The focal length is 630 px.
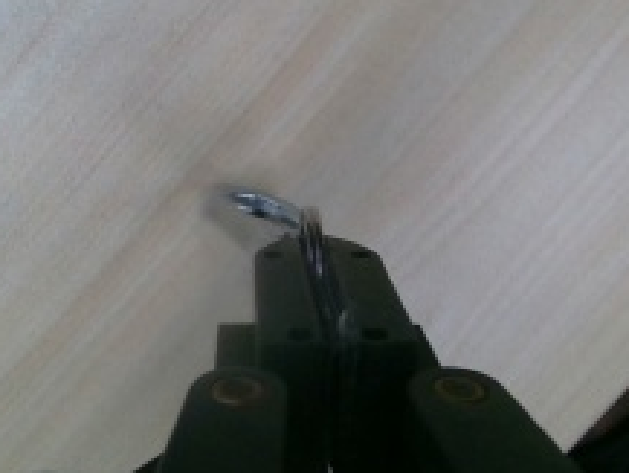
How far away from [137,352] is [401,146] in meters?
0.087

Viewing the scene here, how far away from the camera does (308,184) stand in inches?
6.38

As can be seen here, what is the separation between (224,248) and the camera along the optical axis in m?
0.160

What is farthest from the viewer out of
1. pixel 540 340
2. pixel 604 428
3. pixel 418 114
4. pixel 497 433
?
pixel 604 428

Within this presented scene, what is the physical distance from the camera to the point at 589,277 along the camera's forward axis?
7.54 inches

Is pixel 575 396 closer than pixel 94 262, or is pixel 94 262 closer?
pixel 94 262

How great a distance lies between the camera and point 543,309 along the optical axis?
0.624ft

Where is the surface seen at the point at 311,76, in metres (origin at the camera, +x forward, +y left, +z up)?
(0.156, 0.001, 0.039)

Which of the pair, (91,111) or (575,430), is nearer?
(91,111)

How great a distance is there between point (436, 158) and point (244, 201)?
5.2 centimetres

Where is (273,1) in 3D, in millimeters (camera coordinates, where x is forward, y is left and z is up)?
(149, 10, 55)

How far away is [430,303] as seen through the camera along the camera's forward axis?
0.180 metres

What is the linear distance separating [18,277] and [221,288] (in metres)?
0.050

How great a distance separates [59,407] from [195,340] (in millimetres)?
39

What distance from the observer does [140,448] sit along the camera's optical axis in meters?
0.166

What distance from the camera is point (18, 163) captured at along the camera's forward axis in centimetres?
14.1

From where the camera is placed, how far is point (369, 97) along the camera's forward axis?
161 millimetres

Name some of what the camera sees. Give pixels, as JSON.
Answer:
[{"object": "small silver metal ring", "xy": [273, 207]}]
